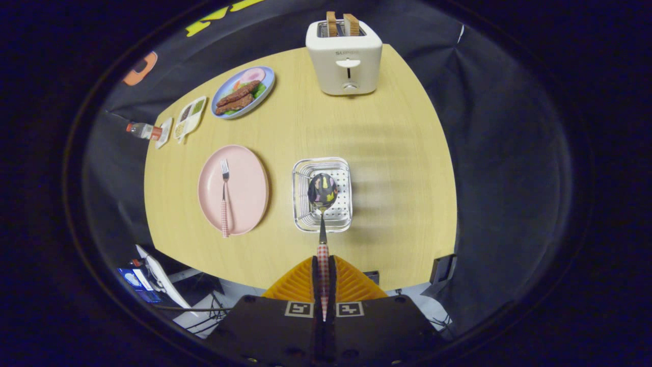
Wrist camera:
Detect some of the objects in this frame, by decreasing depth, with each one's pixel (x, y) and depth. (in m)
1. blue plate: [269, 80]; 0.320 m
2. pink plate: [247, 188]; 0.314 m
3. brown sausage: [239, 104]; 0.298 m
4. brown sausage: [241, 92]; 0.296 m

